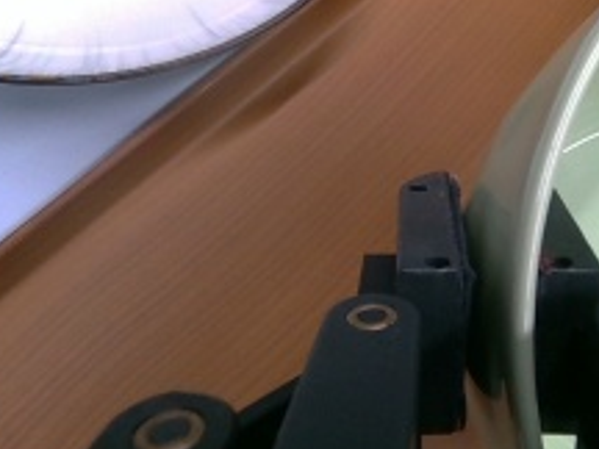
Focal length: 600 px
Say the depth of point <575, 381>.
Point <575, 381> sits about 7.6 cm away.
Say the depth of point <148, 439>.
Point <148, 439> sits about 6.4 cm away.
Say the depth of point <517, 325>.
Point <517, 325> sits about 7.3 cm away.
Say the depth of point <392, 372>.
Point <392, 372> sits about 6.5 cm away.
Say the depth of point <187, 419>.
Point <187, 419> sits about 6.6 cm away.
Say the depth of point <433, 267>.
Point <433, 267> sits about 8.2 cm away.
